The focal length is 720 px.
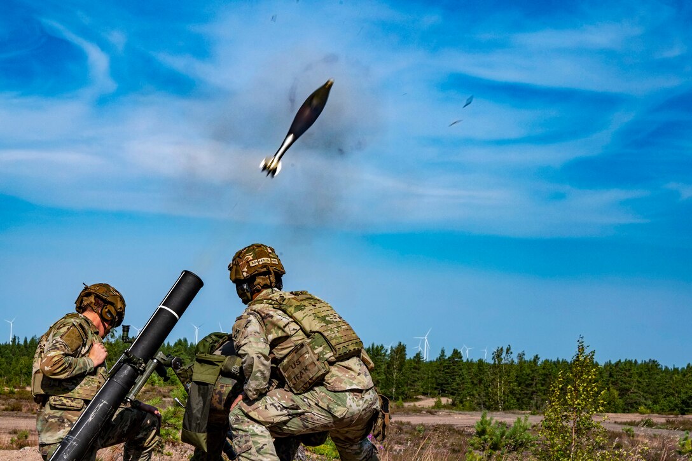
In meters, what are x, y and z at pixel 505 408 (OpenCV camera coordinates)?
(13.33, 14.90, 60.12)

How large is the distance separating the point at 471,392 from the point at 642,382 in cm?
1488

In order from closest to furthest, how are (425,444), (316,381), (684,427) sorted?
(316,381)
(425,444)
(684,427)

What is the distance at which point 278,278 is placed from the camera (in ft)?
25.3

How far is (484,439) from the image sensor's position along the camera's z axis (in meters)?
21.4

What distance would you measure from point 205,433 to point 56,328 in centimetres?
190

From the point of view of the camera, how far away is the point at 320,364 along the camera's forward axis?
6836 mm

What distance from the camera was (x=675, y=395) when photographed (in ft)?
198

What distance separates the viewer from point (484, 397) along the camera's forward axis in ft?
208

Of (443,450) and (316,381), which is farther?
(443,450)

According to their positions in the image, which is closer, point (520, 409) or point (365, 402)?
point (365, 402)

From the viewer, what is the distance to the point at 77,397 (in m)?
7.52

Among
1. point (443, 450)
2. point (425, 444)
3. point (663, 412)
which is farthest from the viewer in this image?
point (663, 412)

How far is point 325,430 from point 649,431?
27.6 m

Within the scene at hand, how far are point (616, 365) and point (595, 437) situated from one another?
58.3 m

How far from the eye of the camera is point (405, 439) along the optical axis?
24.5 m

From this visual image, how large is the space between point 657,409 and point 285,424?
57.1 metres

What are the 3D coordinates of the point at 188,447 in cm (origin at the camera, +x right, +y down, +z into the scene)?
(-273, 377, 1246)

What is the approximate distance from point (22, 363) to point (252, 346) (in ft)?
190

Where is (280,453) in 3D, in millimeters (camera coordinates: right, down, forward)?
(-679, 2326, 7488)

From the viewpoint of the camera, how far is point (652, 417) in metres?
47.2

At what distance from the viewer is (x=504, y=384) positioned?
61031mm
